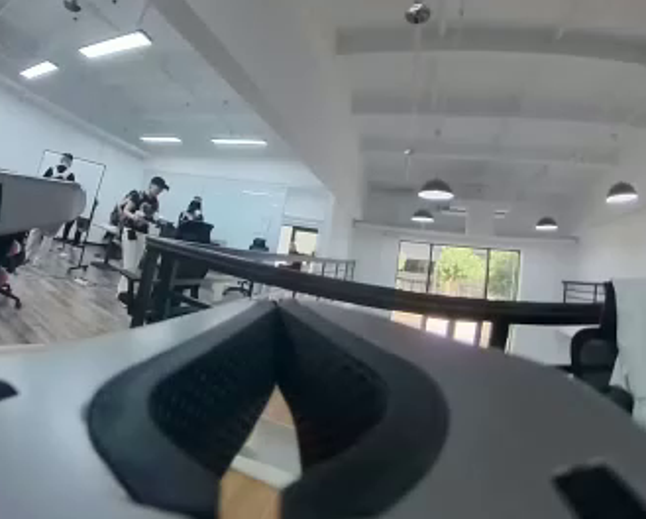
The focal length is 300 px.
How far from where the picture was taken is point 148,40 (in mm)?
2086

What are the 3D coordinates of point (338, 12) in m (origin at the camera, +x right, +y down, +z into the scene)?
(0.281, -2.716, 2.574)

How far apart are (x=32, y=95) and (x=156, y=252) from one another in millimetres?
6107

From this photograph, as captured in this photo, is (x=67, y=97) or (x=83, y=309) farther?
(x=67, y=97)

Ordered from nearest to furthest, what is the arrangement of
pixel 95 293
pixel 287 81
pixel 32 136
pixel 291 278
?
pixel 291 278 < pixel 287 81 < pixel 95 293 < pixel 32 136

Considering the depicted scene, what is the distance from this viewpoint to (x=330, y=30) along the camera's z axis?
289.4 cm

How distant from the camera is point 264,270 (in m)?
1.274

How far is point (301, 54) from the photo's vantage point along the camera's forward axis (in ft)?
7.836

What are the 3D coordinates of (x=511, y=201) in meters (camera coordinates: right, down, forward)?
(4.301, -1.056, 6.267)

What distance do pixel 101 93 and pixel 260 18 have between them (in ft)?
18.854

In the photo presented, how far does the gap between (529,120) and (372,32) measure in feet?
10.011

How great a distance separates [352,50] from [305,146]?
4.885 feet

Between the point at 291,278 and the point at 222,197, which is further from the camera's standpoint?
the point at 222,197

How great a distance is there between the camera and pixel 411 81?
12.564 ft

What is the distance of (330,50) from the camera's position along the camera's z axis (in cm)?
314.4

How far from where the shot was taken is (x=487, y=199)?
20.956 ft

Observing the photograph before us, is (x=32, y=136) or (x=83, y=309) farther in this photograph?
(x=32, y=136)

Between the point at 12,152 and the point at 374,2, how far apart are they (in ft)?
22.727

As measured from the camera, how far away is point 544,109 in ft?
12.210

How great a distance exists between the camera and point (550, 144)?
15.243 feet

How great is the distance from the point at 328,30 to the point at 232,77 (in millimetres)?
2070

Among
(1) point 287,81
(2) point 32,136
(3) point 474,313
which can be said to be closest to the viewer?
(3) point 474,313

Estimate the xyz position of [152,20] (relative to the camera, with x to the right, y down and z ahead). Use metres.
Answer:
(-2.224, -3.001, 2.576)
